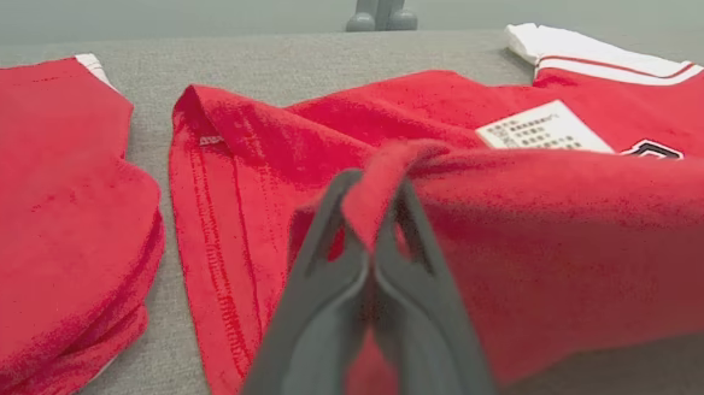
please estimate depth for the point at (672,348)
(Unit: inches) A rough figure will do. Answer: 10 in
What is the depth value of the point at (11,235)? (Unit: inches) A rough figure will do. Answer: 9 in
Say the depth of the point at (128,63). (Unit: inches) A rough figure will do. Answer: 15 in
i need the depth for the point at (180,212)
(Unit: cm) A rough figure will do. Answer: 27 cm
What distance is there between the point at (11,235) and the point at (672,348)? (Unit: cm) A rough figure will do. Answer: 28 cm
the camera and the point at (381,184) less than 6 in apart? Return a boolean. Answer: true
